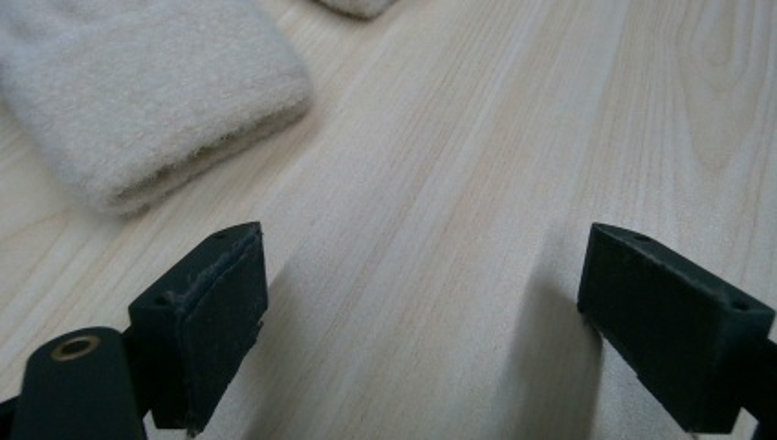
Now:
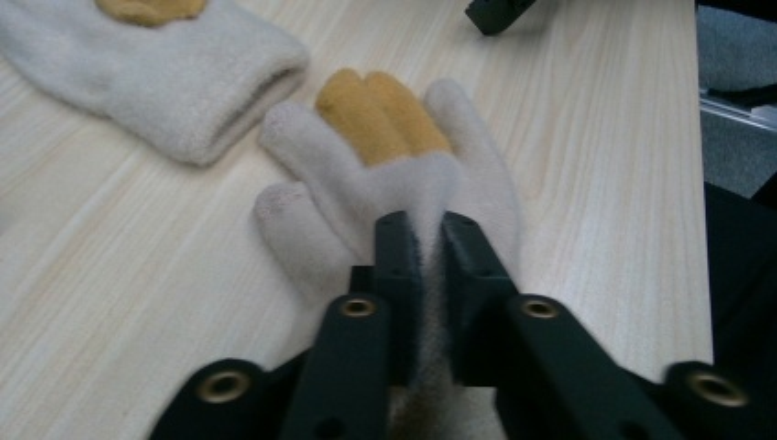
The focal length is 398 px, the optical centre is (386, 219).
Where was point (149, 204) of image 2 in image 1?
[311, 51]
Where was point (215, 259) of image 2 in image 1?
[384, 101]
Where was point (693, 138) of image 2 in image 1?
out of view
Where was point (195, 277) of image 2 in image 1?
[366, 115]
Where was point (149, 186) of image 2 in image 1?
[309, 36]
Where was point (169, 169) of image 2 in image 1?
[327, 24]
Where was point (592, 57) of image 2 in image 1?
out of view
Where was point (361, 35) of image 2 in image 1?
out of view
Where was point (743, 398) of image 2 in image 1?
on the gripper
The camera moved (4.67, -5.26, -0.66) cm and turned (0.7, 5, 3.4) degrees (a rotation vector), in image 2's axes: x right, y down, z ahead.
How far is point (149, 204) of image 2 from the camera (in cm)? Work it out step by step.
Same point in image 1: (311, 51)
Lens distortion: small
Corrected for the turn = (311, 51) rotated by (-0.7, -5, -3.4) degrees = (265, 59)
Shift in y = 59 − 204 = -145 px
Pixels from centre = 59 − 219 = -160 px
Depth = (focal length × move down − pixels from centre × move ahead) / shift = (398 × (-5.26) − (-160) × (-0.66)) / (-145) = (-2093.48 − 105.6) / (-145) = -2199.08 / (-145) = 15.2 cm
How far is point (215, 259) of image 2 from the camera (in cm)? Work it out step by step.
Same point in image 1: (384, 101)
Lens distortion: small
Corrected for the turn = (384, 101) rotated by (-0.7, -5, -3.4) degrees = (342, 107)
Shift in y = 107 − 259 = -152 px
Pixels from centre = 107 − 219 = -112 px
Depth = (focal length × move down − pixels from centre × move ahead) / shift = (398 × (-5.26) − (-112) × (-0.66)) / (-152) = (-2093.48 − 73.92) / (-152) = -2167.4 / (-152) = 14.3 cm
